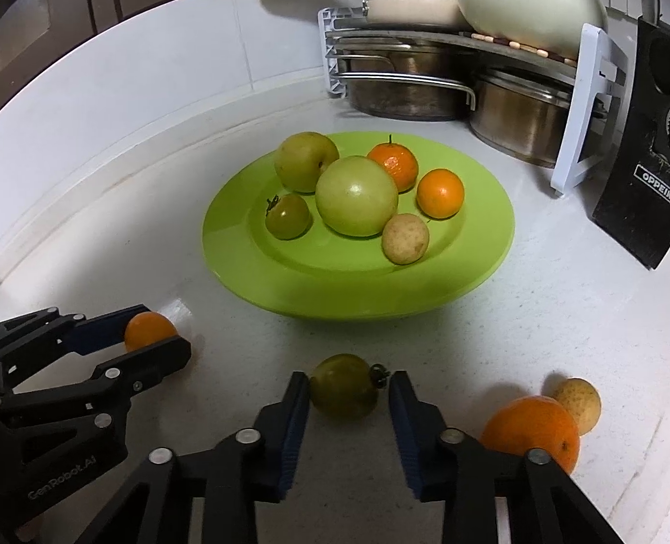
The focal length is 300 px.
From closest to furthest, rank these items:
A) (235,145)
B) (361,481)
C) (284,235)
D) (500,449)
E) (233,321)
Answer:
1. (500,449)
2. (361,481)
3. (233,321)
4. (284,235)
5. (235,145)

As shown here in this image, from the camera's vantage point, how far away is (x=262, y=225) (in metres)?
0.207

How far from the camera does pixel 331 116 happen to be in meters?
0.383

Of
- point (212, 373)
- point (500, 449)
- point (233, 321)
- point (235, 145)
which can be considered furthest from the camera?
point (235, 145)

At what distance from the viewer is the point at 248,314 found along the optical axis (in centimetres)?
16.2

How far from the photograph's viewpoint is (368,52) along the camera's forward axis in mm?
288

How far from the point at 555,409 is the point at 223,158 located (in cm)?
37.8

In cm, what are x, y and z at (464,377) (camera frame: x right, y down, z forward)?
(6.0, 4.8, 12.3)

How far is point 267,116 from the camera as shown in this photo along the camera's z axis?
0.422m

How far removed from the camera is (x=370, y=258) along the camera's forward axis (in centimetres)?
17.4

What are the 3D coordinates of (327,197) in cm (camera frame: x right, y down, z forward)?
(-0.5, -4.2, 16.5)

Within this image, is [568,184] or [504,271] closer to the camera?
[504,271]

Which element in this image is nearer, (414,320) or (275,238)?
(414,320)

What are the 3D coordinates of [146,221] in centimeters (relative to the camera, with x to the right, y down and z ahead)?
(-18.9, -5.5, 25.6)

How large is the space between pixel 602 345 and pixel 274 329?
19.1 centimetres

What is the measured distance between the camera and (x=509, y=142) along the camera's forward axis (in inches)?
10.32

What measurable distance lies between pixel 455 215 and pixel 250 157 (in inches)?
9.24

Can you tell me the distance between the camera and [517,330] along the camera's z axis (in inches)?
5.32

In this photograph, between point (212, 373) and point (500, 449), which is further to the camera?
point (212, 373)

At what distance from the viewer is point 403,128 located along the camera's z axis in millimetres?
329

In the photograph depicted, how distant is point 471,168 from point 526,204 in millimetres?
56

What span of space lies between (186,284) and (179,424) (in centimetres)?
9.7

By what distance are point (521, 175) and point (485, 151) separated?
0.057 metres
